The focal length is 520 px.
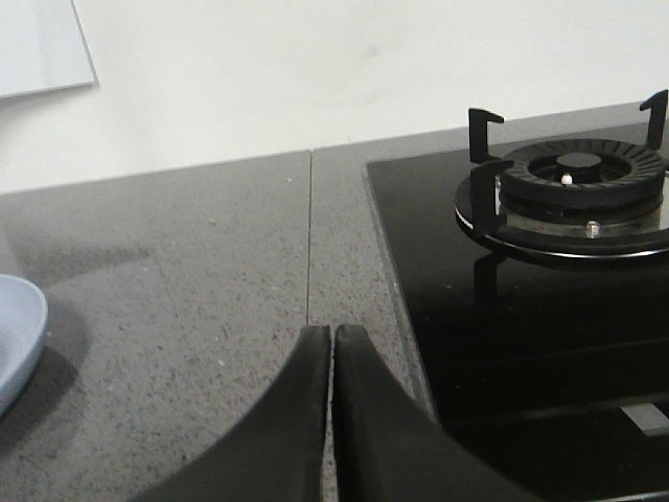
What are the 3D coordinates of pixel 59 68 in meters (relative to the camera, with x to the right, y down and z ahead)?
(-0.308, -0.185, 0.581)

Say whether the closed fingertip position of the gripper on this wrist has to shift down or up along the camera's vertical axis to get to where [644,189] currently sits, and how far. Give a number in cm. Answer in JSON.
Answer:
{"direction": "up", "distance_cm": 6.0}

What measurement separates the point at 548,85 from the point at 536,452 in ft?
1.68

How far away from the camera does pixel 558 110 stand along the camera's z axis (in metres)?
0.62

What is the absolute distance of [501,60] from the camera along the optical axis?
59.5cm

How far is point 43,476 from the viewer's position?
226mm

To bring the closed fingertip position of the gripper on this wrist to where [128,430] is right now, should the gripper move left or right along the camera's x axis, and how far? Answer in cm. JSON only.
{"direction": "left", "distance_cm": 9.7}

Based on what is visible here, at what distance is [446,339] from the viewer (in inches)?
10.49

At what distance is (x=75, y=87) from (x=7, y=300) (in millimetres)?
348

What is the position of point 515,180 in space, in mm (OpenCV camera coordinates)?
(128, -39, 372)

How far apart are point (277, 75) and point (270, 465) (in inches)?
22.73

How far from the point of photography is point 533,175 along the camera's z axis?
1.321 ft

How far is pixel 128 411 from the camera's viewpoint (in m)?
0.26

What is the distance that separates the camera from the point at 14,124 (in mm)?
618

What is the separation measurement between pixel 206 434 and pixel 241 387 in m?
0.03

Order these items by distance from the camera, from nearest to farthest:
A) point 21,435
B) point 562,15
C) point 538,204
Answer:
point 21,435 < point 538,204 < point 562,15

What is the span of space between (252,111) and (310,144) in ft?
0.26

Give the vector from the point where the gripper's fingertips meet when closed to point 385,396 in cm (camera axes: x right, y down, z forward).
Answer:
(0.8, -0.3, -3.5)

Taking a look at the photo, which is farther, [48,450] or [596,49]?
[596,49]

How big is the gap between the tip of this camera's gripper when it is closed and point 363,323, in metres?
0.18

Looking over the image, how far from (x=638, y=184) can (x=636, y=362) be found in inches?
6.21

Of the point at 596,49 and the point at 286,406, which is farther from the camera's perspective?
the point at 596,49

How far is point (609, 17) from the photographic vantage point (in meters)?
0.58

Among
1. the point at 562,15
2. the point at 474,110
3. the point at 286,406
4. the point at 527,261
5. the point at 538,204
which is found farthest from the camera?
the point at 562,15

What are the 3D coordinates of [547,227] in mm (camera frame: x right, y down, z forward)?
(138, -5, 343)

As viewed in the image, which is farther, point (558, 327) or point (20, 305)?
point (20, 305)

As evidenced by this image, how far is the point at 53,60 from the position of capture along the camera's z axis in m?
0.58
